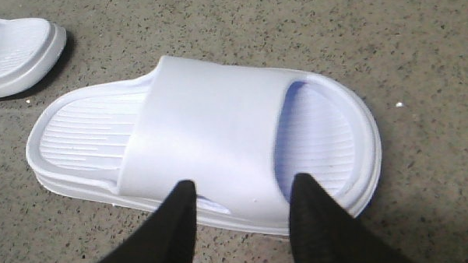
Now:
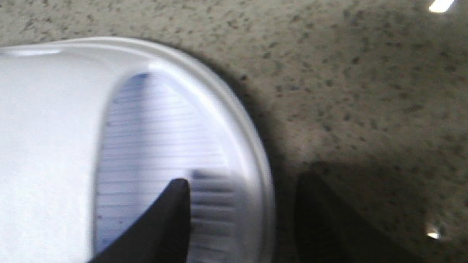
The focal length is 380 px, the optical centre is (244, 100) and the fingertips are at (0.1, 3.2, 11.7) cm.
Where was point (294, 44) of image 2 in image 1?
[399, 81]
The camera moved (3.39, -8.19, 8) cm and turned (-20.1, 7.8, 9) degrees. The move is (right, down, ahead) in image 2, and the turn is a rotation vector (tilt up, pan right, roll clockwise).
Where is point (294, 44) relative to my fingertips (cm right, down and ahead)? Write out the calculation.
Match in image 1: (399, 81)
Lens distortion: small
With the camera's turn undone = (399, 81) rotated by (20.1, -7.8, -9) degrees = (337, -79)
Shift in y = -79 - 44 = -123 px
Pixels from centre = -79 - 100 = -179 px
Depth = (focal length × move down - pixels from centre × move ahead) / shift = (380 × (-8.19) - (-179) × 8) / (-123) = (-3112.2 - (-1432)) / (-123) = -1680.2 / (-123) = 13.7 cm
Right of the camera = (x - centre x) × depth / focal length = (294 - 244) × 13.7 / 380 = 1.8 cm
Down from the camera = (y - centre y) × depth / focal length = (44 - 100) × 13.7 / 380 = -2.0 cm
From the fingertips = (right, down, depth) - fingertips = (1.8, -2.0, 13.7) - (0.1, 3.2, 11.7) = (1.7, -5.2, 2.0) cm
Between the fingers? no
